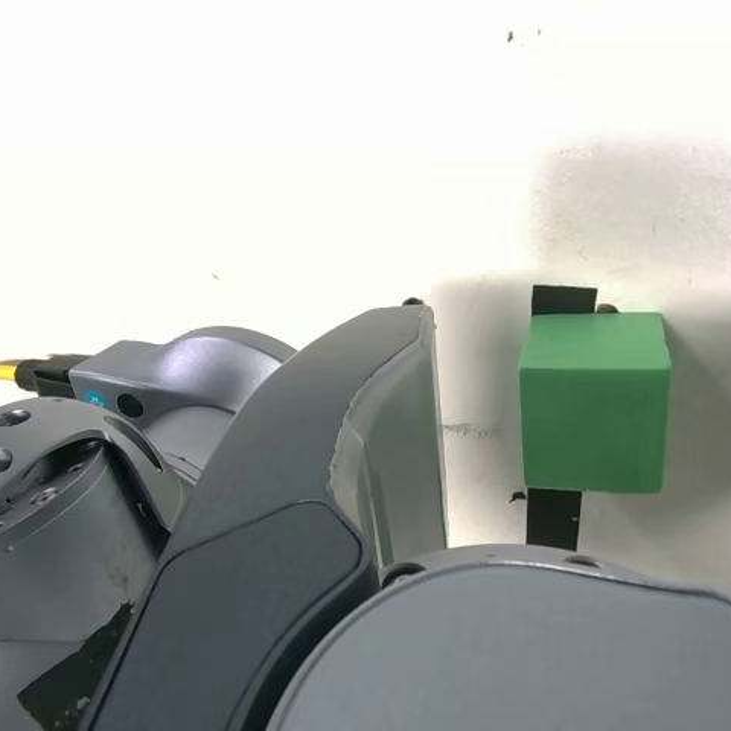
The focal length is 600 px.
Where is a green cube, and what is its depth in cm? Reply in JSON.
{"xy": [594, 372], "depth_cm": 15.7}
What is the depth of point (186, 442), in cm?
20.1
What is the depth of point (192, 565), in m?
0.07
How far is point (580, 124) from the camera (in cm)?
16.8
